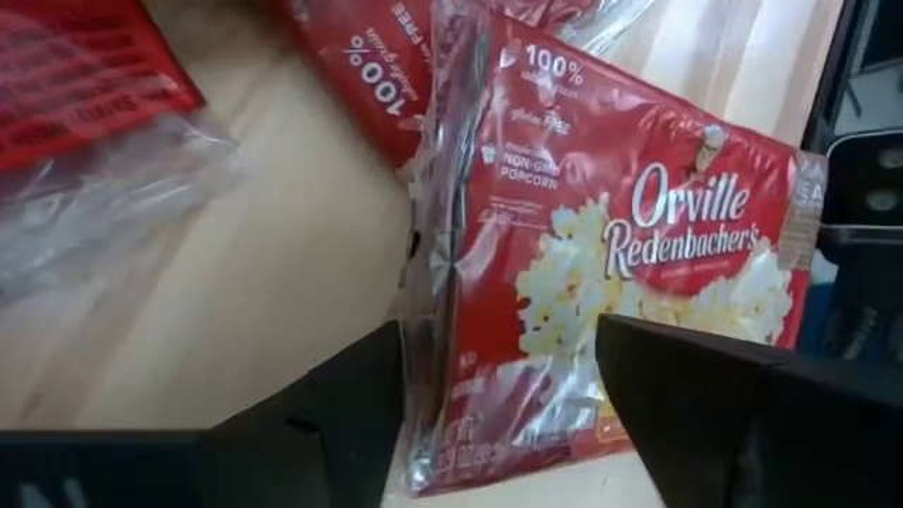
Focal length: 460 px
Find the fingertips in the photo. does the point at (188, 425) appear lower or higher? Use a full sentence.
In the photo, the point at (188, 425) appears lower than the fingertips.

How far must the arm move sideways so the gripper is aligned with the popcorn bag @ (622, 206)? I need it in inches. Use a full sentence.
Centering the tool tip on the popcorn bag @ (622, 206) calls for a sideways translation of 1.3 inches right.

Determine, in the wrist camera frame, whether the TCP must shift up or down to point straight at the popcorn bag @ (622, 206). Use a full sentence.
In this camera frame, the fingers aim at the popcorn bag @ (622, 206) once they move up.

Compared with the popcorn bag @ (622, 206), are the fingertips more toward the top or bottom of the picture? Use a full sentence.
The fingertips are nearer the bottom of the picture than the popcorn bag @ (622, 206).

